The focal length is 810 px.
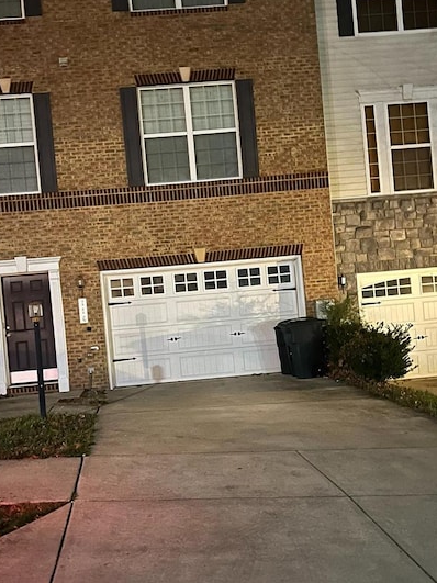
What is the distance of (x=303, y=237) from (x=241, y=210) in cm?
135

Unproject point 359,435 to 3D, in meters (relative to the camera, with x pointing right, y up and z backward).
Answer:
(1.69, -1.73, -9.75)

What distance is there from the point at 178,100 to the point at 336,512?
10.9 metres

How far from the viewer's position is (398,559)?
581 cm

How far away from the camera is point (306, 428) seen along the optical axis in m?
10.2

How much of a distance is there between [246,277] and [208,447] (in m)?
7.18

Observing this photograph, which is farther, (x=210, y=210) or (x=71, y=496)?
(x=210, y=210)

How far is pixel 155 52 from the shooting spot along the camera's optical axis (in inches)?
624

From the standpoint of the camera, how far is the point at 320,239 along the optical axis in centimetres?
1613

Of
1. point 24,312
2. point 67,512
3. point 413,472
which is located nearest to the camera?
point 67,512

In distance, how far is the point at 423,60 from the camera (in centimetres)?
1705

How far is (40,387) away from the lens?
11129 mm

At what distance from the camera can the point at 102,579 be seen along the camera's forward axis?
5426mm

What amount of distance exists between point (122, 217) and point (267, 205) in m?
2.84

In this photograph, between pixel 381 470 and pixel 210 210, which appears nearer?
pixel 381 470

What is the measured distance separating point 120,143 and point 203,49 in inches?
96.8

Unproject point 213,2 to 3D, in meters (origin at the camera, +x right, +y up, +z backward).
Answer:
(-0.10, 5.62, -16.04)

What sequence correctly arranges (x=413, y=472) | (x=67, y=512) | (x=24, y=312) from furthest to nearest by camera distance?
1. (x=24, y=312)
2. (x=413, y=472)
3. (x=67, y=512)

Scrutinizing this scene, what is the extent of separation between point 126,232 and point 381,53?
254 inches

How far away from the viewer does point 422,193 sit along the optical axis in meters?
16.9

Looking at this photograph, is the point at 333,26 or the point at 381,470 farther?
the point at 333,26

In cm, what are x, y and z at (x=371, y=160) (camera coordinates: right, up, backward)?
(313, 267, -1692)

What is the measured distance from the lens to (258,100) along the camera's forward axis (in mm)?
16052
